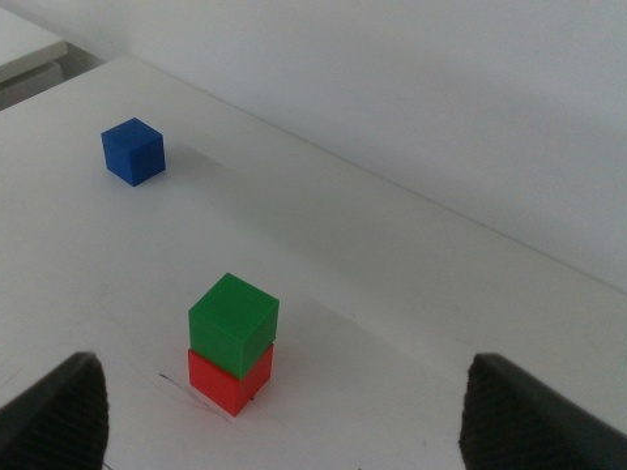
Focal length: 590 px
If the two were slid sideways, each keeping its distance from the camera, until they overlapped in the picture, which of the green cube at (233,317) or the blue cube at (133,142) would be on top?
The green cube.
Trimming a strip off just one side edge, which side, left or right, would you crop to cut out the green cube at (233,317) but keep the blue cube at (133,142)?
Right.
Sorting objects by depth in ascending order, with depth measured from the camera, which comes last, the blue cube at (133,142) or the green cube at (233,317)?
The blue cube.
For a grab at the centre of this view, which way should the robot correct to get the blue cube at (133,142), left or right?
Left.
